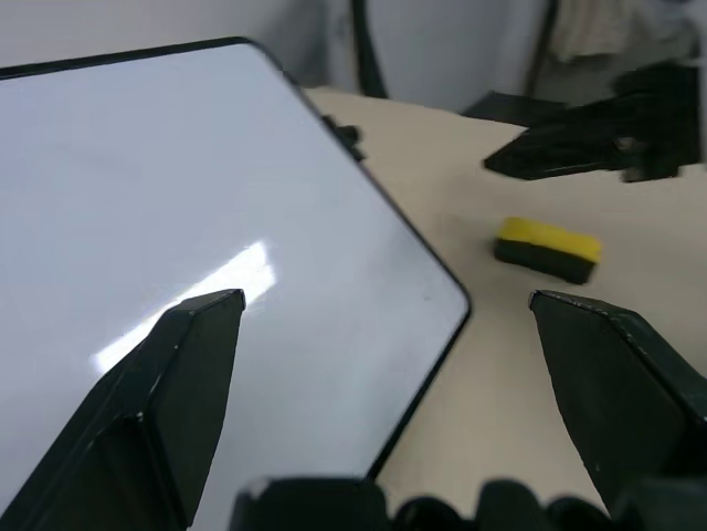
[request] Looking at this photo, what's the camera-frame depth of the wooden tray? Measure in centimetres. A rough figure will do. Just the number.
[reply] not found
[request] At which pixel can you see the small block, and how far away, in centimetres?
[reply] 549,247, 31cm
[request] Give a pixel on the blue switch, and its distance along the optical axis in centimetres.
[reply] no blue switch in this image
